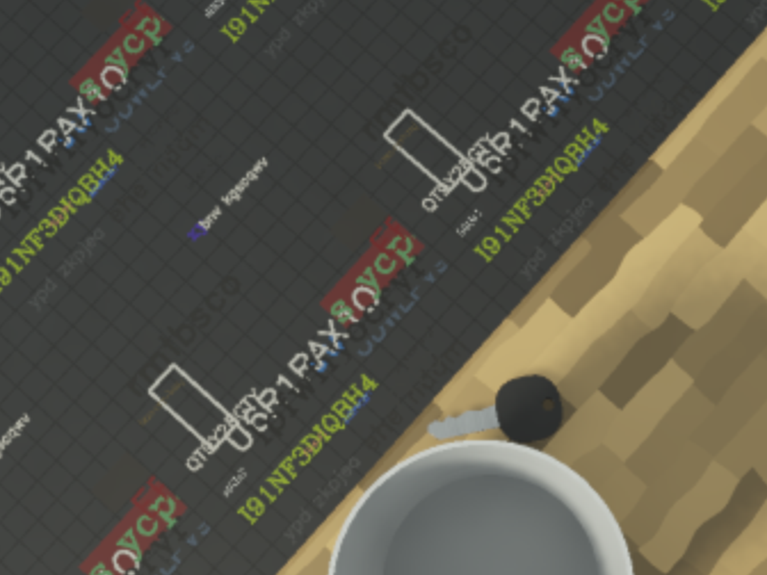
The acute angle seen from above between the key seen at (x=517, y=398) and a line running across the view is 11°.
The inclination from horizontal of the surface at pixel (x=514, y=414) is 0°.
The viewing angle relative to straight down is 14°.
